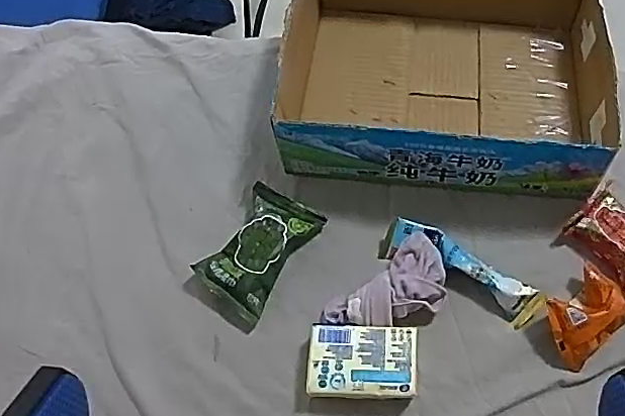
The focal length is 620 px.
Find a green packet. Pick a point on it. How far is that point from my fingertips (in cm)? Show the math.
Where the fingertips would meet: at (345, 335), depth ≈ 13.1 cm
Green packet: at (258, 255), depth ≈ 59.5 cm
Ahead = object depth − fingertip depth = 59.5 − 13.1 = 46.4 cm
Right of the fingertips ≈ -8.6 cm
Down from the fingertips ≈ 4.5 cm
Distance = √(ahead² + right² + down²) = √(46.4² + (-8.6)² + 4.5²) = 47.4 cm
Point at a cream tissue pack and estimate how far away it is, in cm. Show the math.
Location: (362, 361)
Opposite edges: (306, 360), (417, 364)
Apparent span = √((417 − 306)² + (364 − 360)²) = 111 px
Physical span ≈ 9.9 cm
Distance from the camera = focal length × physical span ÷ apparent span = 620 × 9.9 ÷ 111 = 55.3 cm
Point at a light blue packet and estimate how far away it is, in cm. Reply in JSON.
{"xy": [463, 269], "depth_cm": 60.0}
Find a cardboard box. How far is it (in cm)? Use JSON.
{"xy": [444, 53], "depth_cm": 74.6}
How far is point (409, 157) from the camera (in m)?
0.610
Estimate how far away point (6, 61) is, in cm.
74.2
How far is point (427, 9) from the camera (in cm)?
75.3
